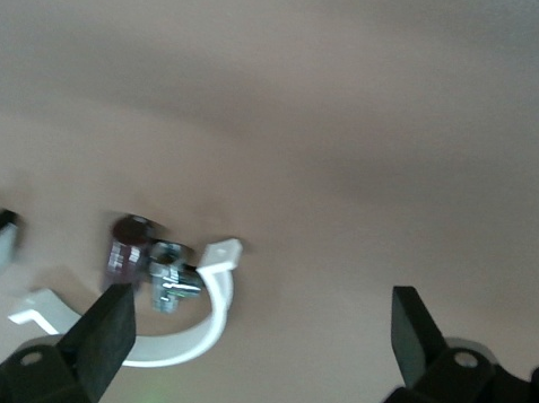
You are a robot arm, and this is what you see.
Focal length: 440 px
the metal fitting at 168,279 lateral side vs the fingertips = left
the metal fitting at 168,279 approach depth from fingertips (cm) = 15
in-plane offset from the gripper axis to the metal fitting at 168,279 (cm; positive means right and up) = -8, -5
